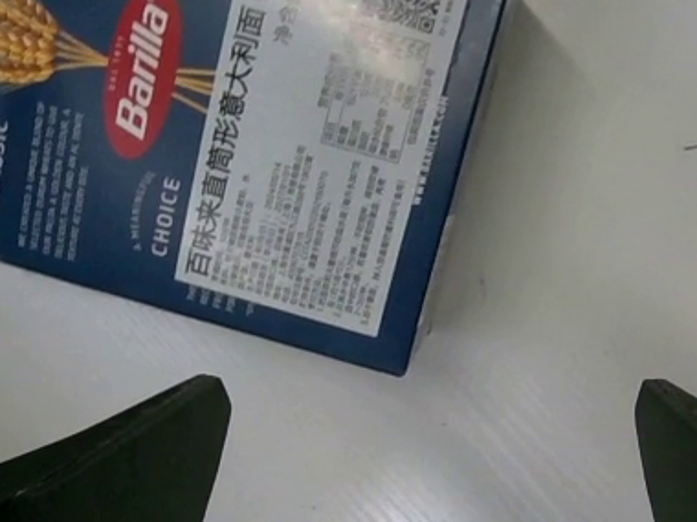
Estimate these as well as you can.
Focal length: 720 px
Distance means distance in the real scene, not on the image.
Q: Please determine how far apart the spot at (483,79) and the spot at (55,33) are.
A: My estimate is 12.7 cm.
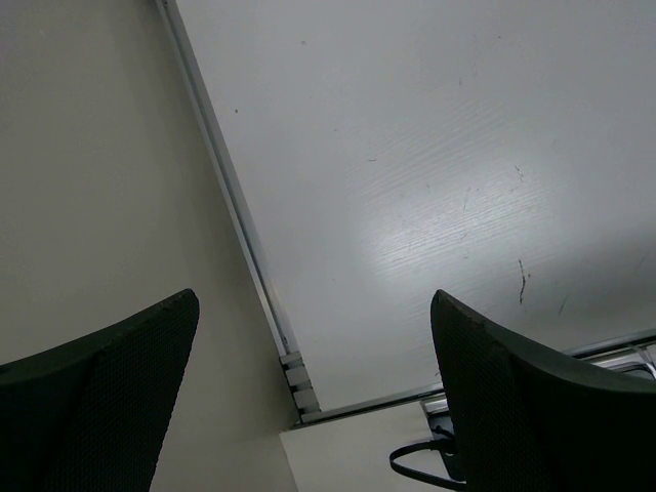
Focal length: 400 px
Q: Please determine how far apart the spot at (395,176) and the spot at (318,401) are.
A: My estimate is 28.2 cm.
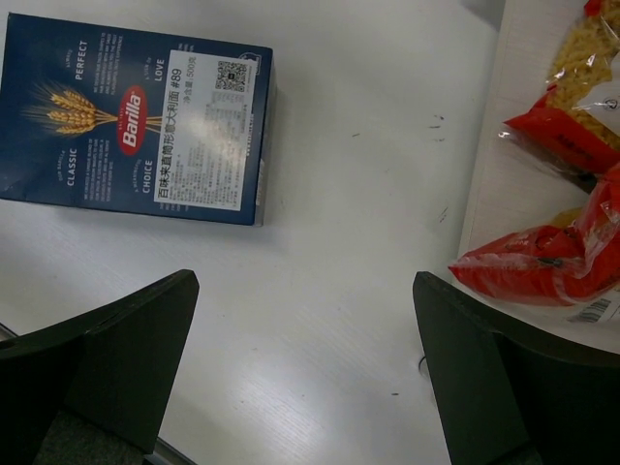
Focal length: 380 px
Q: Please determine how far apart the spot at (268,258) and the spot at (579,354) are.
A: My estimate is 31.4 cm.
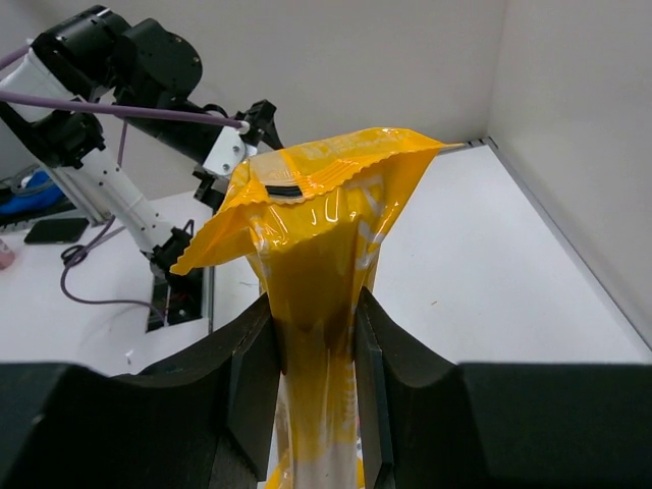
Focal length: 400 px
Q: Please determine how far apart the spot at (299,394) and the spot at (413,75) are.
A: My estimate is 90.7 cm.
